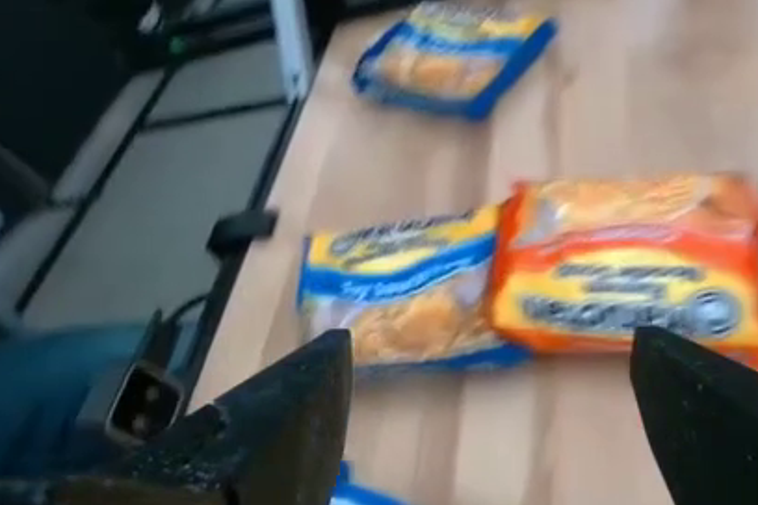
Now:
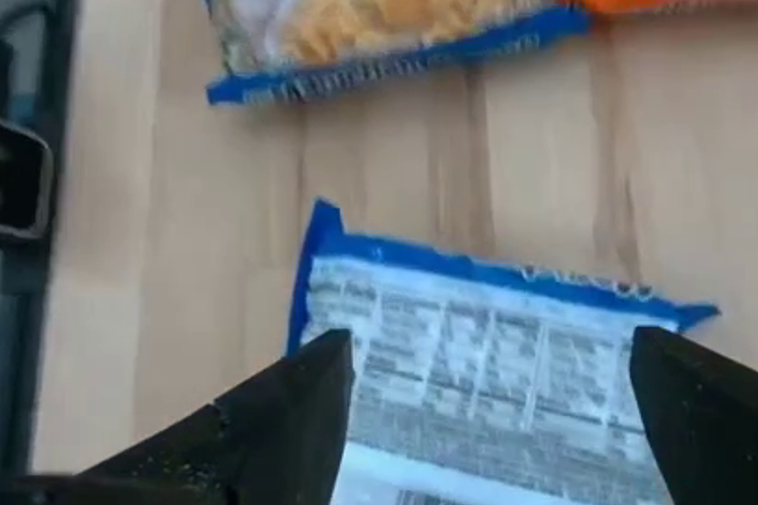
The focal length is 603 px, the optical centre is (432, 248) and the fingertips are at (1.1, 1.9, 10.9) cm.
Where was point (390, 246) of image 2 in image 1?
[374, 495]
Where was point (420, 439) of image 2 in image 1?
out of view
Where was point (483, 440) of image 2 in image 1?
out of view
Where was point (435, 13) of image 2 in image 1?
[428, 342]
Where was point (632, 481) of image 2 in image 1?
out of view
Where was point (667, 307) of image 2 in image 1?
out of view
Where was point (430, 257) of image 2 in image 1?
out of view
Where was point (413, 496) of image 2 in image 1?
out of view
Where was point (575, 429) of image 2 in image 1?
out of view
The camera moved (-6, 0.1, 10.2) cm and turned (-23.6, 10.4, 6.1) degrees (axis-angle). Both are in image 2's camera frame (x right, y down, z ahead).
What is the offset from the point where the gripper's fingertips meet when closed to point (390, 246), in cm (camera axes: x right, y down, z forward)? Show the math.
Match in image 1: (374, 495)
Lens distortion: small
Without the rotation = (374, 495) rotated by (23.6, -10.4, -6.1) degrees = (281, 247)
Disparity in x = 281 - 390 = -109 px
Pixels from centre = 281 - 432 = -151 px
Depth = (focal length × move right - pixels from centre × move ahead) / disparity = (603 × (-6) - (-151) × 10.2) / (-109) = (-3618 - (-1540.2)) / (-109) = -2077.8 / (-109) = 19.1 cm
Right of the camera = (x - centre x) × depth / focal length = (390 - 432) × 19.1 / 603 = -1.3 cm
Down from the camera = (y - centre y) × depth / focal length = (246 - 248) × 19.1 / 603 = -0.1 cm
Offset = (right, down, depth) - fingertips = (-1.3, -0.1, 19.1) - (1.1, 1.9, 10.9) = (-2.4, -2.0, 8.2) cm
Between the fingers? no
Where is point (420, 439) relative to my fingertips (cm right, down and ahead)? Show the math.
Match in image 1: out of view, so can't triangulate
Depth by eye ≈ 17.3 cm
Right of the camera = (x - centre x) × depth / focal length = (420 - 432) × 17.3 / 603 = -0.3 cm
Down from the camera = (y - centre y) × depth / focal length = (439 - 248) × 17.3 / 603 = 5.5 cm
Offset = (right, down, depth) - fingertips = (-0.3, 5.5, 17.3) - (1.1, 1.9, 10.9) = (-1.4, 3.6, 6.4) cm
Between the fingers? no
